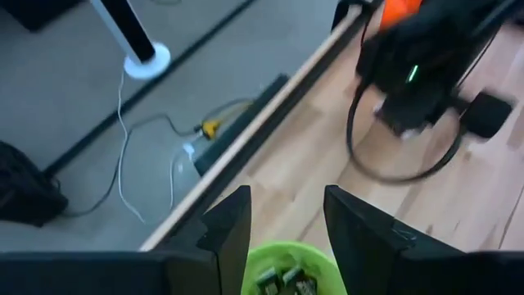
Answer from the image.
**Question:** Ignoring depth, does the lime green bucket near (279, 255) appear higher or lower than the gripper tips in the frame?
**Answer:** lower

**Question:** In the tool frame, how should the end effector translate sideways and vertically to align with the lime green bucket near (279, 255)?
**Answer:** right 0.3 inches, then down 6.5 inches

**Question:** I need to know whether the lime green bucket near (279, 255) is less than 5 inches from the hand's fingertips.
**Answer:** no

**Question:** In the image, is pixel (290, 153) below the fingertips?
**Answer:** no

